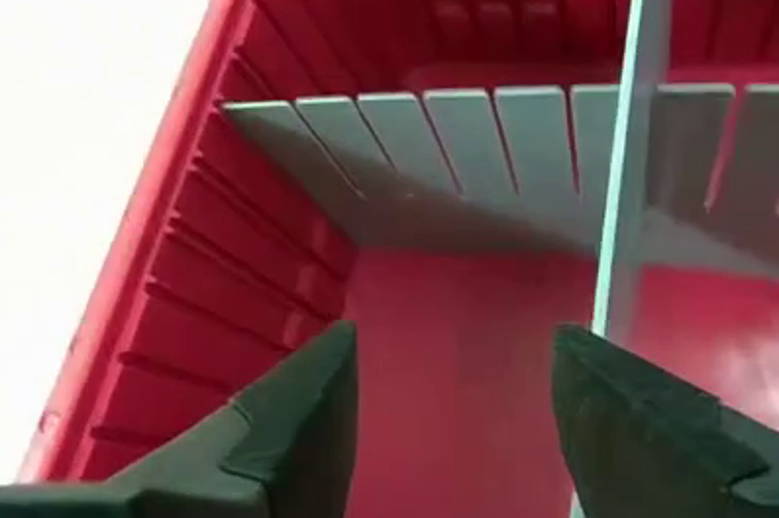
[INFO] remaining end effector advance to the bin at pixel (568, 103): 160 mm
[INFO] the bin at pixel (568, 103) left-right offset relative to the gripper: Right: 58 mm
